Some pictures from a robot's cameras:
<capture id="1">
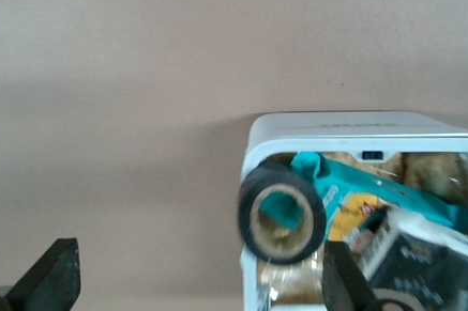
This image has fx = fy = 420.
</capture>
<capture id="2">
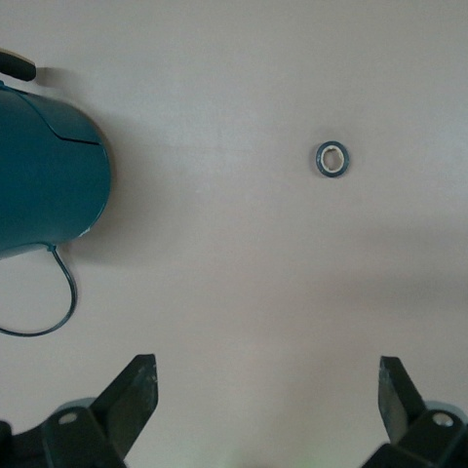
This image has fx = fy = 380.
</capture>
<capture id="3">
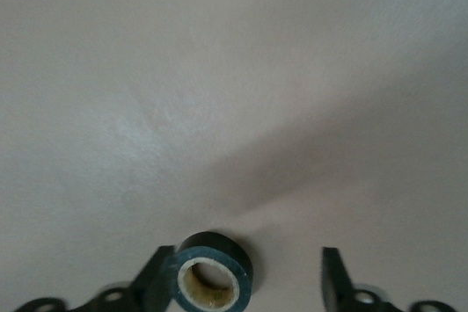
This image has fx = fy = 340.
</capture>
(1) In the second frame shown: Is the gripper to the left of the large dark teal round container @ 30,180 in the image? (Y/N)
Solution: N
